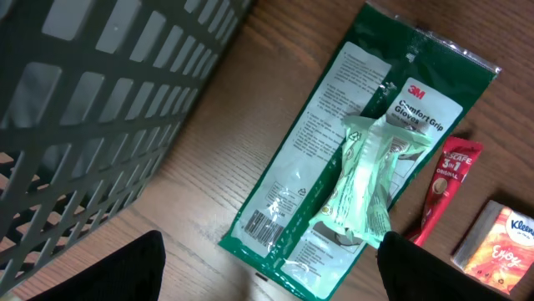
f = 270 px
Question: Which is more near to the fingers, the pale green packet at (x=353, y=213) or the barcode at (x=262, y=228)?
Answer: pale green packet

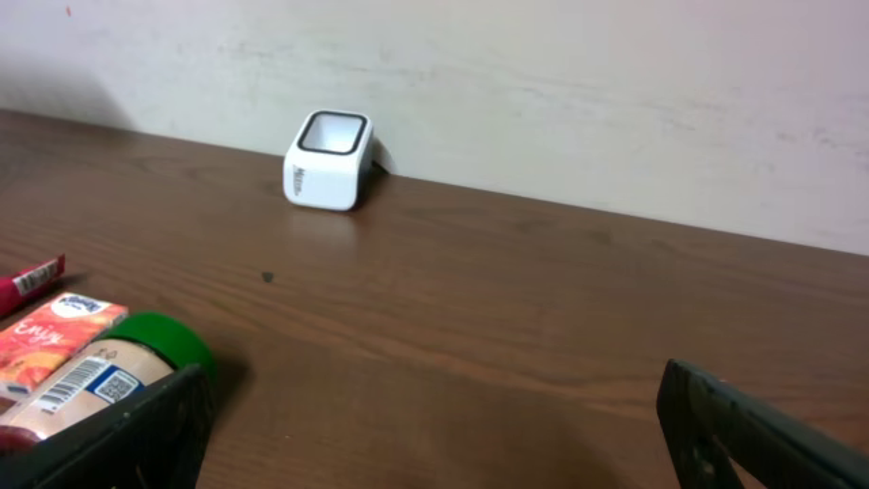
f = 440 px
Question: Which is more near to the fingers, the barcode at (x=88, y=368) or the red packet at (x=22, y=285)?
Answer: barcode

